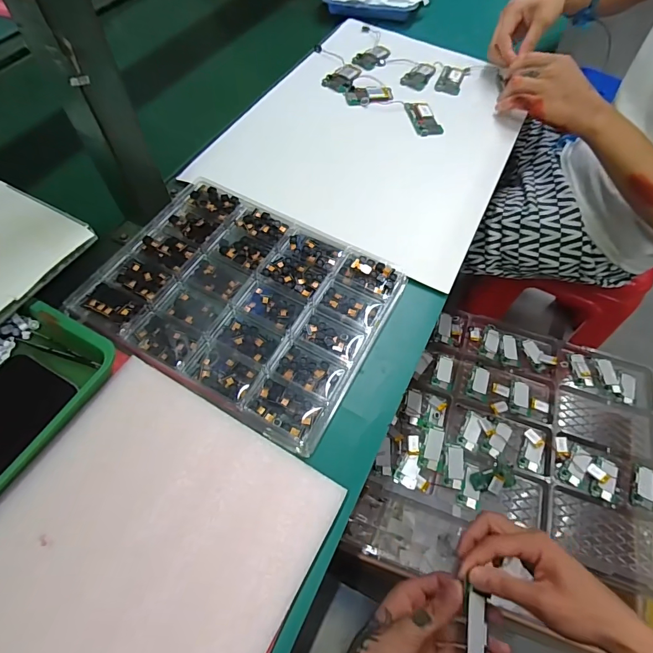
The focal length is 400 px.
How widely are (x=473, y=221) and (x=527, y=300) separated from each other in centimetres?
93.1

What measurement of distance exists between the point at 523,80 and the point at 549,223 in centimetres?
25.8

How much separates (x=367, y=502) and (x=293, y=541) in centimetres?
58.1

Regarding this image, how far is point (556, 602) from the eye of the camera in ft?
1.149

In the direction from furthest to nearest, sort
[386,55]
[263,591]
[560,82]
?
1. [386,55]
2. [560,82]
3. [263,591]

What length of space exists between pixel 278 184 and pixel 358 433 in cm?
31.7

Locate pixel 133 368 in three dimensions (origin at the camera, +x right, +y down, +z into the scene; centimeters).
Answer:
(-16.5, 3.6, 34.2)

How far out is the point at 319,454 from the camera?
335 mm

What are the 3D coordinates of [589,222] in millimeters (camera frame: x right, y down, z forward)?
(461, -183, 703)

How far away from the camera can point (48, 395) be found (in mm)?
406

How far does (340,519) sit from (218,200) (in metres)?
0.351

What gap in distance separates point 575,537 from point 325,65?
0.837 metres

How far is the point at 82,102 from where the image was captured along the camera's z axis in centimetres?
32.1

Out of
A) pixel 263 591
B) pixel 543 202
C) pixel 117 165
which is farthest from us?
pixel 543 202

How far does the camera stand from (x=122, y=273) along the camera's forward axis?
394 mm

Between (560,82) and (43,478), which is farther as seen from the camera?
(560,82)

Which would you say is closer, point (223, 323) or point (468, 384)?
point (223, 323)

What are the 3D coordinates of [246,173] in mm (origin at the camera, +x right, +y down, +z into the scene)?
(-97, -186, 488)

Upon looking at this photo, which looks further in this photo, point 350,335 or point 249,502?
point 350,335

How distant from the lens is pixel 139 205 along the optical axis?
41.4cm

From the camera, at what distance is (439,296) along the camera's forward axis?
42.6cm

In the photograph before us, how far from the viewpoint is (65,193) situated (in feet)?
1.756

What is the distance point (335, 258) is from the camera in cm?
42.6
